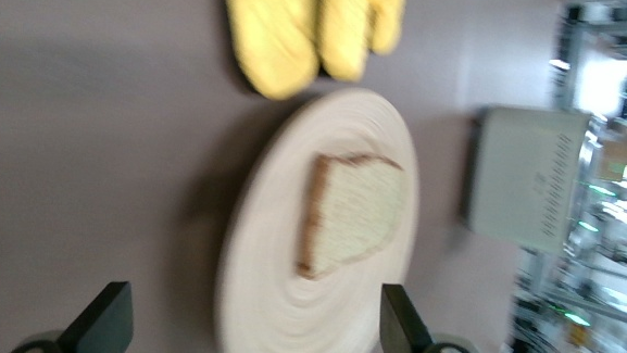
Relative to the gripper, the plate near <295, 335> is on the right.
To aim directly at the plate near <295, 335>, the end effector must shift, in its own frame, down.
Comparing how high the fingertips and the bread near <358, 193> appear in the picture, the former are lower.
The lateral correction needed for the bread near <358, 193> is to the right.
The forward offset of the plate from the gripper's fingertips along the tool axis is 8.8 inches.
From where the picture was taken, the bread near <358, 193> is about 16.8 inches away.
